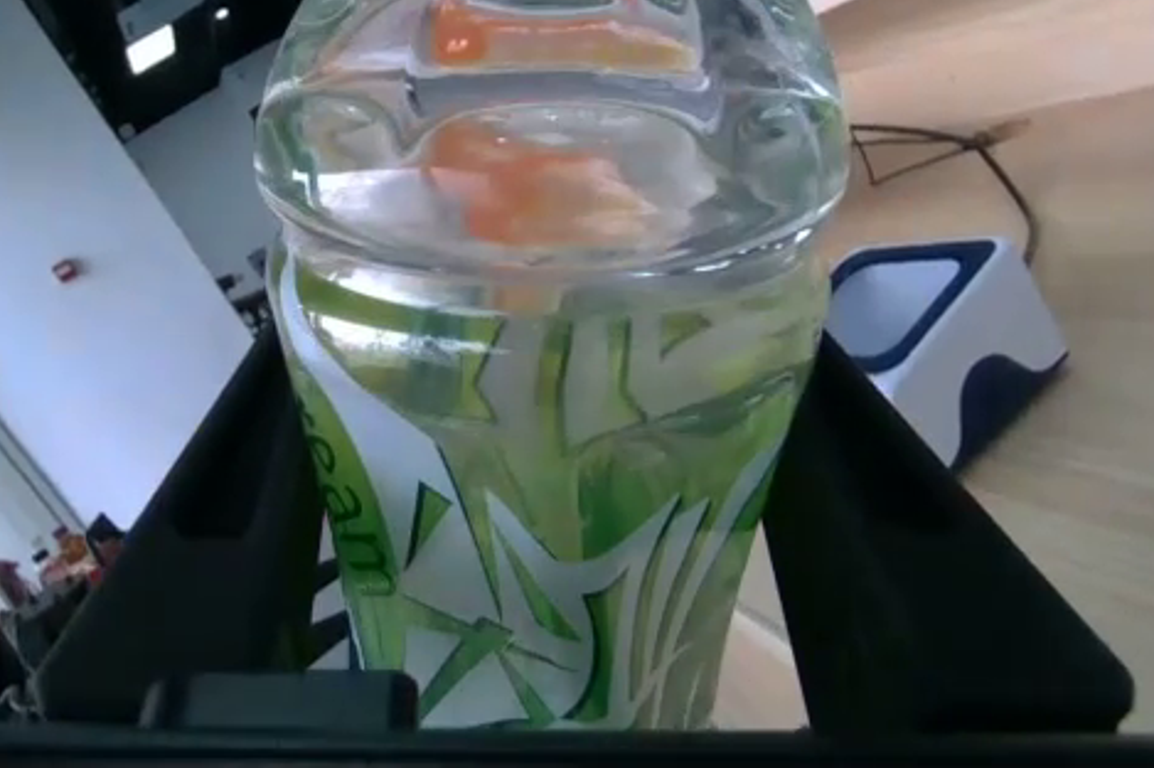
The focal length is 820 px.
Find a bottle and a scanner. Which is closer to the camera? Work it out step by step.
Bottle: pixel (552, 375), depth ~ 7.8 cm
Scanner: pixel (948, 313), depth ~ 33.7 cm
Compare the depths: 7.8 < 33.7
Closer to the camera: bottle
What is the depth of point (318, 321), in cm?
8.4
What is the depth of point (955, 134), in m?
0.711
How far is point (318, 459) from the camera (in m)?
0.094
